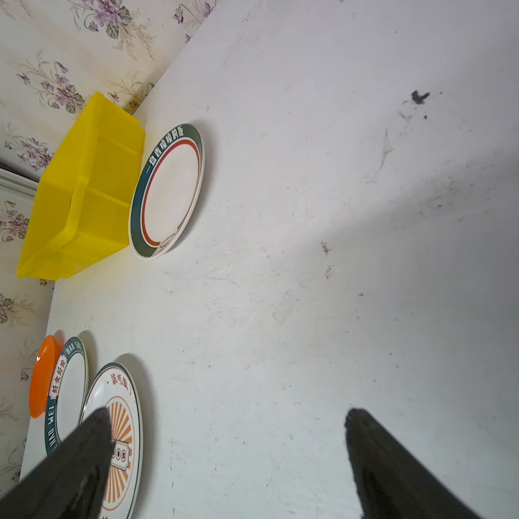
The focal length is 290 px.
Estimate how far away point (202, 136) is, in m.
0.352
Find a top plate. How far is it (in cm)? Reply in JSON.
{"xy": [167, 191], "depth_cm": 41.9}
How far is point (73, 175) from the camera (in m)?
0.690
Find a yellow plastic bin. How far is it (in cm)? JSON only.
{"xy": [78, 229], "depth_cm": 41.6}
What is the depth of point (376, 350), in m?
0.176
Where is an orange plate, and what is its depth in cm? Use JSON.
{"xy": [49, 352], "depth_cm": 61.8}
